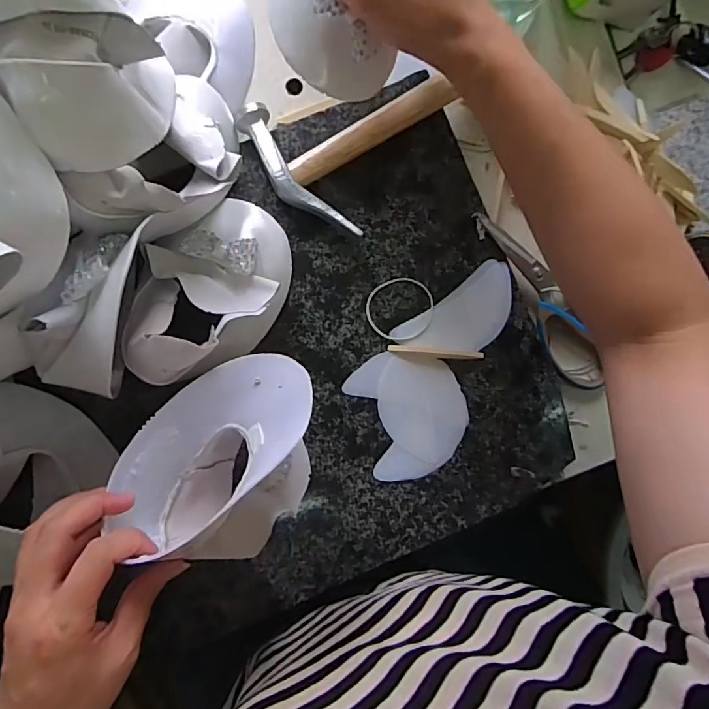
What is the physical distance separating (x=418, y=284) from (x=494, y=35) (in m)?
0.191

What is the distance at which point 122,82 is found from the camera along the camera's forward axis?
28.0 cm

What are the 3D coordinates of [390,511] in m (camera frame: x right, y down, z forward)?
(0.031, 0.136, 0.417)

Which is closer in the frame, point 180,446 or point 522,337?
point 180,446

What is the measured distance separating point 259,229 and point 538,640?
34.5 cm

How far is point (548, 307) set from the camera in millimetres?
425

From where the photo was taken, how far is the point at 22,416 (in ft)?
1.237

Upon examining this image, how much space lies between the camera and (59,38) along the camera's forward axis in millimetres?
249

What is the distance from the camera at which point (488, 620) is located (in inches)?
11.29

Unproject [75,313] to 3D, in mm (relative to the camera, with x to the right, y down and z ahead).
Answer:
(-181, -27, 311)

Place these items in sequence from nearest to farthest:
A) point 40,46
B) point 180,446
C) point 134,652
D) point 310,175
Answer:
point 40,46
point 134,652
point 180,446
point 310,175

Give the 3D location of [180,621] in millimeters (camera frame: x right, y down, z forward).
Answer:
(-143, 220, 395)

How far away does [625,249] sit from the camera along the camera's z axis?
270 mm

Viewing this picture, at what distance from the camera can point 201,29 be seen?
407 millimetres

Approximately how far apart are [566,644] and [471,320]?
0.815 ft

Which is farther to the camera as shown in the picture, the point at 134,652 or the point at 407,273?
the point at 407,273

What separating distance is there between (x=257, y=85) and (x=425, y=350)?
0.280 metres

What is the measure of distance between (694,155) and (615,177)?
261 mm

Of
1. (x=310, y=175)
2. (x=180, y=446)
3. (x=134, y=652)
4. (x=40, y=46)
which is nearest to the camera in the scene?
(x=40, y=46)

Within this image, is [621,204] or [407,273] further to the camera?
[407,273]

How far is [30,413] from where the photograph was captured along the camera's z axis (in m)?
0.382

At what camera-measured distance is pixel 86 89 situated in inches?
10.41

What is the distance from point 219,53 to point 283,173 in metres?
0.121
